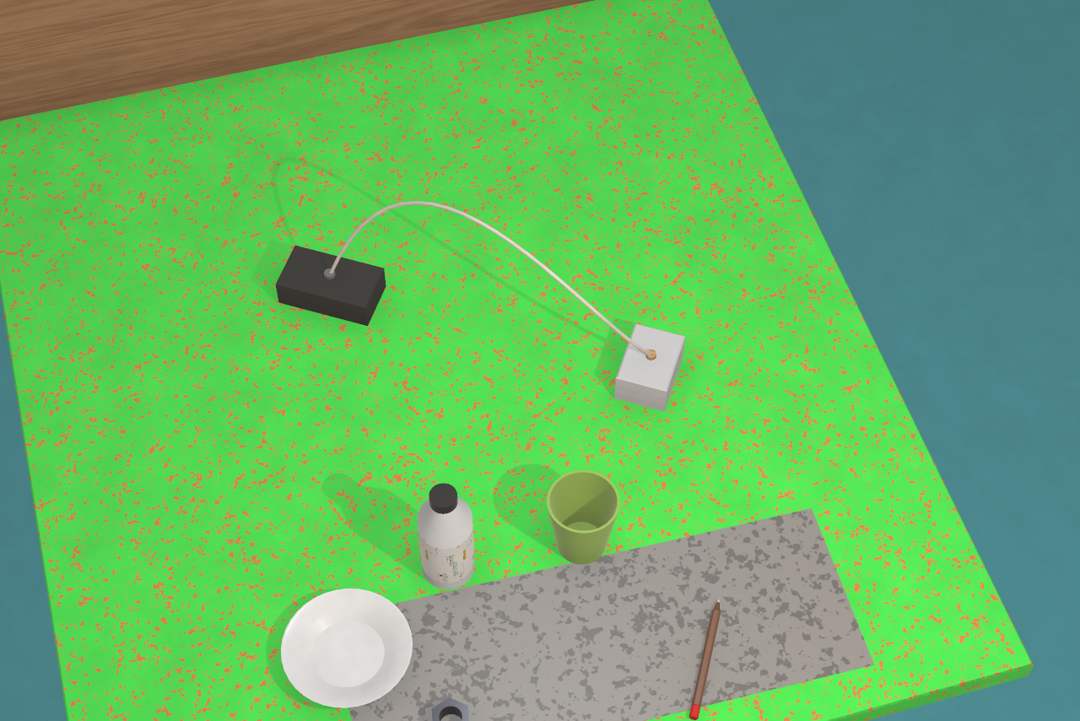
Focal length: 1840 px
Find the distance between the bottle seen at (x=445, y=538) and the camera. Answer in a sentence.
The distance between the lens and the bottle seen at (x=445, y=538) is 6.4ft.

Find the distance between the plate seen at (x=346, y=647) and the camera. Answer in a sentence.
The distance between the lens and the plate seen at (x=346, y=647) is 6.5ft.

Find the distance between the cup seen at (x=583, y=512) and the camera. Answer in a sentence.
The distance between the lens and the cup seen at (x=583, y=512) is 6.8ft.

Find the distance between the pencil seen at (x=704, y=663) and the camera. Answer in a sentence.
The distance between the lens and the pencil seen at (x=704, y=663) is 6.5ft.

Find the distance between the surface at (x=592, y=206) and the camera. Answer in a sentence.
The distance between the lens and the surface at (x=592, y=206) is 7.7ft.

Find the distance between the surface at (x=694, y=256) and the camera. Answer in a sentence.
The distance between the lens and the surface at (x=694, y=256) is 7.6ft.

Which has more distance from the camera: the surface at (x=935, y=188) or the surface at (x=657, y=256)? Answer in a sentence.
In this photo, of the surface at (x=657, y=256) and the surface at (x=935, y=188), the more distant one is the surface at (x=935, y=188).

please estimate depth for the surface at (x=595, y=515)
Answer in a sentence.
From where the picture was taken, the surface at (x=595, y=515) is about 6.8ft away.

